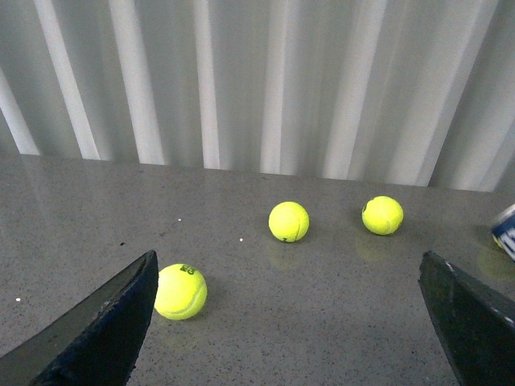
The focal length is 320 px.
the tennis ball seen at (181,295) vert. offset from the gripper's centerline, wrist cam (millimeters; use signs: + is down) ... 218
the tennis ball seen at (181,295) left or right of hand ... left
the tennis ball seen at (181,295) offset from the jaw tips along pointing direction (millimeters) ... 191
